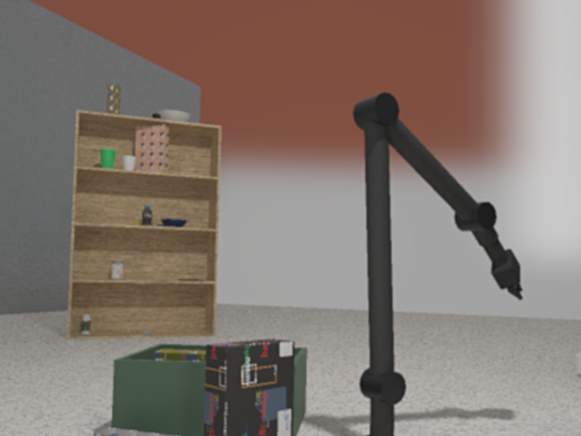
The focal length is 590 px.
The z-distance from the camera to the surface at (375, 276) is 3.9 ft.
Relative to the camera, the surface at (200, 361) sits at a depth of 4.4 ft.
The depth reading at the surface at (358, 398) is 5.7 ft.
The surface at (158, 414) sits 4.3 ft from the camera.
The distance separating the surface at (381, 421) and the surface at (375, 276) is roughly 1.0 ft.
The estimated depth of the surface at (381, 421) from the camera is 3.8 ft.
